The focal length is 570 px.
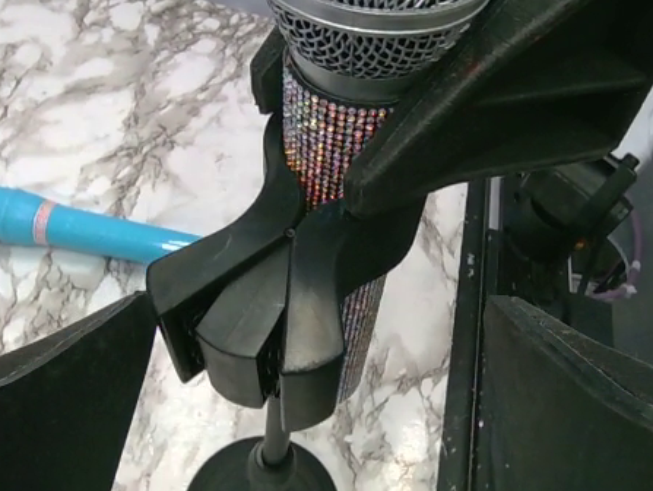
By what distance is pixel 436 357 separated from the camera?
0.492 metres

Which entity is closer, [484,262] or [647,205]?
[484,262]

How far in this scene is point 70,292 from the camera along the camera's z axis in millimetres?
474

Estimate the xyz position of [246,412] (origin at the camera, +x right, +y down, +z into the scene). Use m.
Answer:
(-0.061, 0.128, 0.440)

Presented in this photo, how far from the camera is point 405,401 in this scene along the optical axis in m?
0.465

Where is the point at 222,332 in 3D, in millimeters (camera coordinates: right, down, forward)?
(-23, 19, 129)

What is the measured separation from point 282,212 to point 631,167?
0.384m

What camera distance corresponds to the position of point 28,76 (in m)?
0.603

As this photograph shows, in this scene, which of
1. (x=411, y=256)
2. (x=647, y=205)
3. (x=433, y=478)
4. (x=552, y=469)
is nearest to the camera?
(x=552, y=469)

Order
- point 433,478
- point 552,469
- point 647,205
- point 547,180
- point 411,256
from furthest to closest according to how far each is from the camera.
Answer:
point 647,205
point 411,256
point 547,180
point 433,478
point 552,469

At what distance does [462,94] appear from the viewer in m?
0.122

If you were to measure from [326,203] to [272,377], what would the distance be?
0.045m

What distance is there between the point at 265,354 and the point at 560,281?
48.9 cm

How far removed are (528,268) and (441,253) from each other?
86 millimetres

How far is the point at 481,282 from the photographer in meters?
0.545

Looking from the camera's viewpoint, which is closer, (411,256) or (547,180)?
(547,180)

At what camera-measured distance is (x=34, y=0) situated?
67.4cm

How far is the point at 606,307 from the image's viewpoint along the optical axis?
21.53 inches

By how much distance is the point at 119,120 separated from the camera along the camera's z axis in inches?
23.14

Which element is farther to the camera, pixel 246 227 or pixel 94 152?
pixel 94 152

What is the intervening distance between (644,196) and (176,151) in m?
0.524

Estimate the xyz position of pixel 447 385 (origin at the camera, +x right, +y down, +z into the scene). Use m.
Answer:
(0.102, 0.118, 0.479)

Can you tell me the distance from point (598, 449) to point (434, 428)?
1.290 feet
